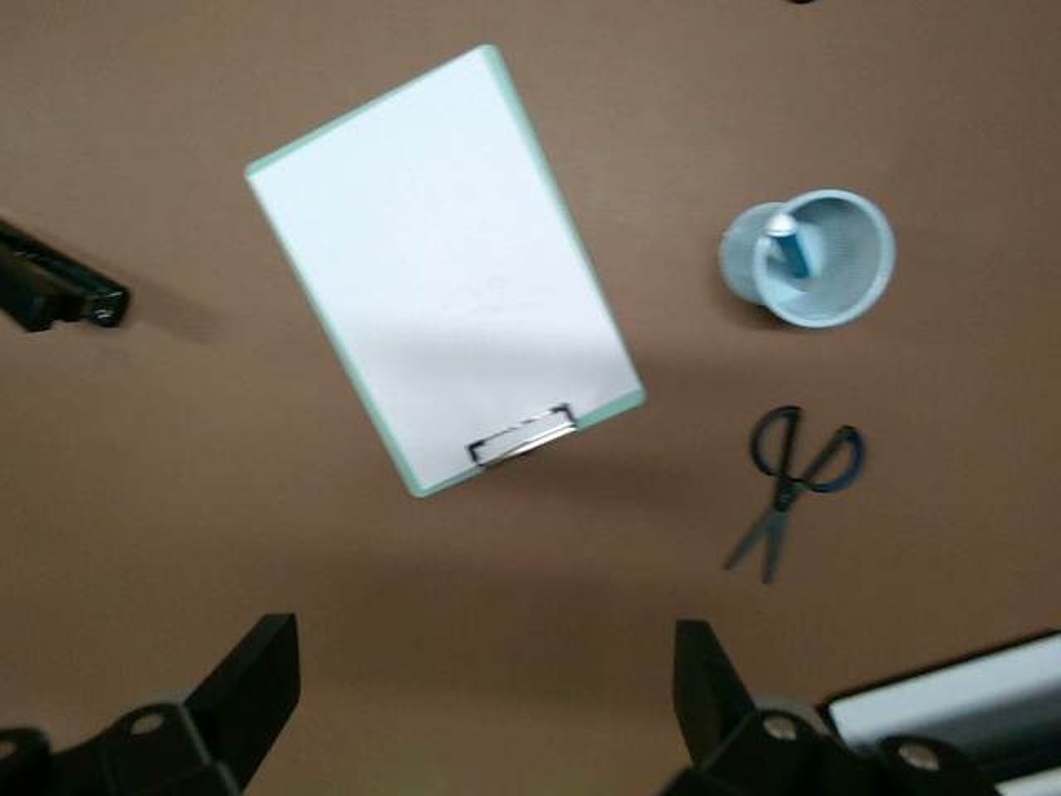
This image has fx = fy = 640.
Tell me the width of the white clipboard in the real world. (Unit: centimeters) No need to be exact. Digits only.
22
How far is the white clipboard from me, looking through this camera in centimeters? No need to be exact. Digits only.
52
